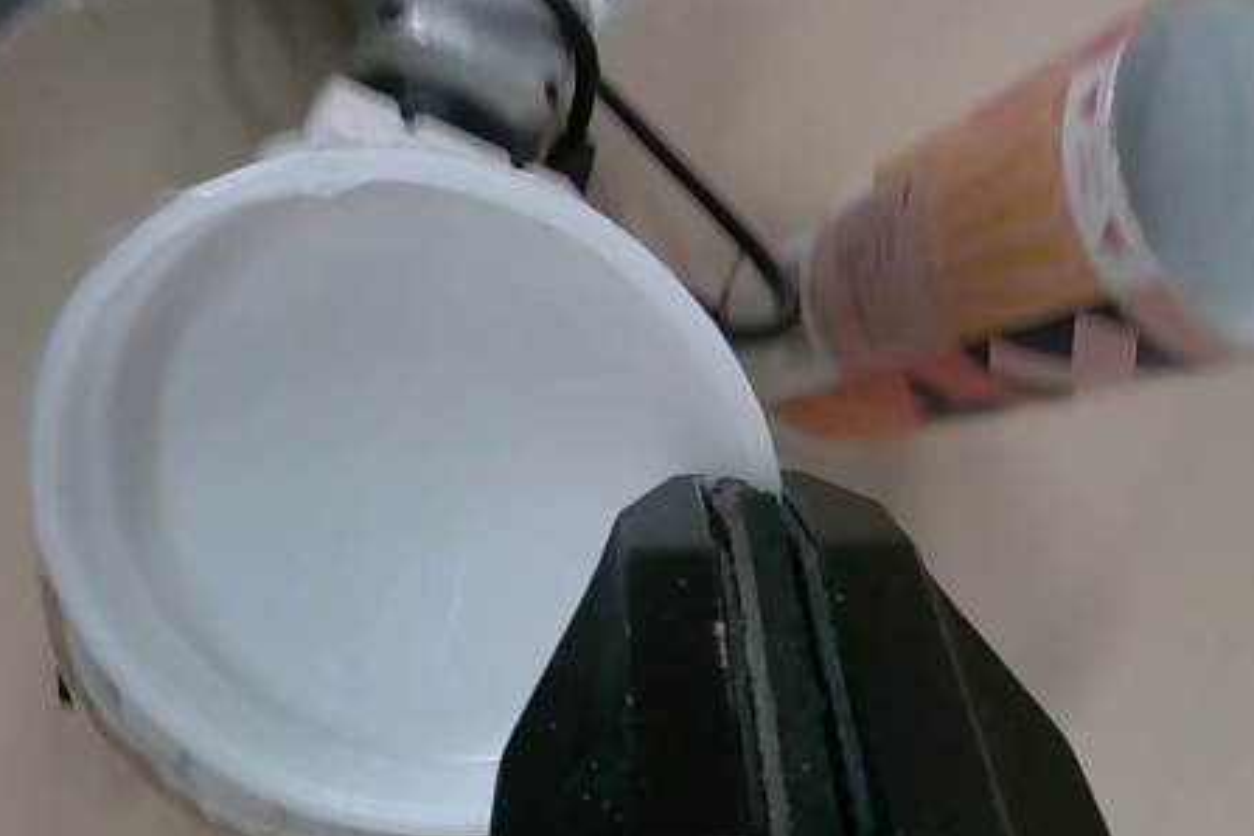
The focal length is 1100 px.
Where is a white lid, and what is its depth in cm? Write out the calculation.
Position in the image: (354, 402)
Edge pixels: (147, 720), (581, 202)
Span in pixels = sqrt((581 - 147)^2 + (720 - 202)^2) = 676 px
Real span ≈ 6.0 cm
Depth = focal length * real span / span in pixels = 1100 * 6.0 / 676 = 9.8 cm
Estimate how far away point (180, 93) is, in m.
0.25
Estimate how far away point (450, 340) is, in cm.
10.5
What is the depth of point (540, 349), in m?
0.10
